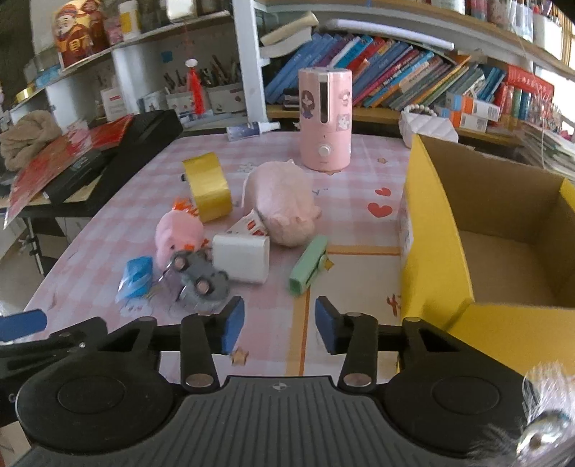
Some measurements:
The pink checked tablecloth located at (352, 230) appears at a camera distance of 12 in.
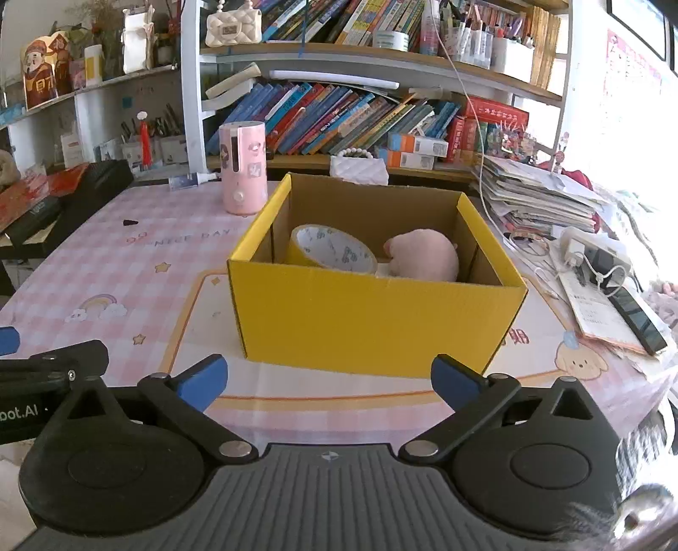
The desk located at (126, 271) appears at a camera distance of 16 in.
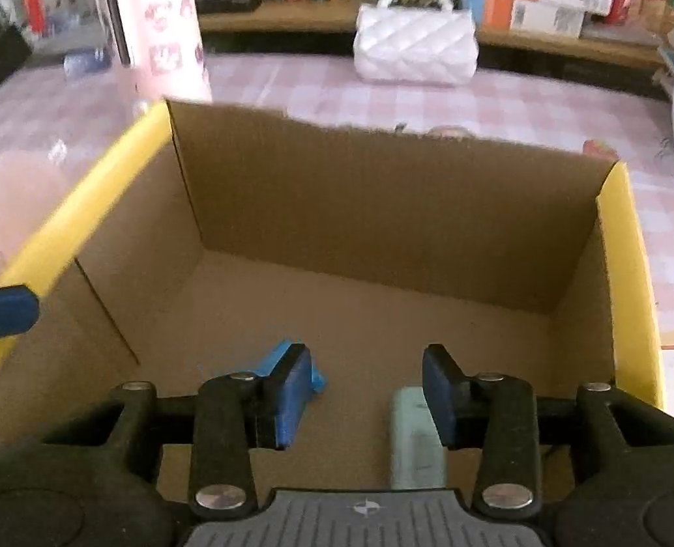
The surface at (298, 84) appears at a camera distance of 19 in.
